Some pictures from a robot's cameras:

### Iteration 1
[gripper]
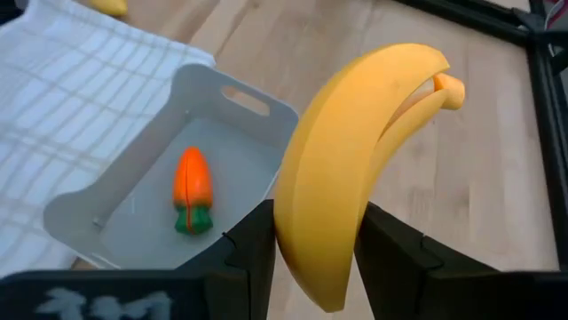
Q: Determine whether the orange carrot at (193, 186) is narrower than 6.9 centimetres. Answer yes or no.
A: Yes

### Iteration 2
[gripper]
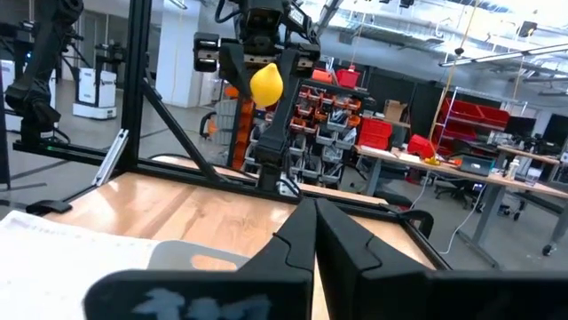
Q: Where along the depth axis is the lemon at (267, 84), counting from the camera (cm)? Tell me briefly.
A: The camera is 35.9 centimetres from the lemon at (267, 84).
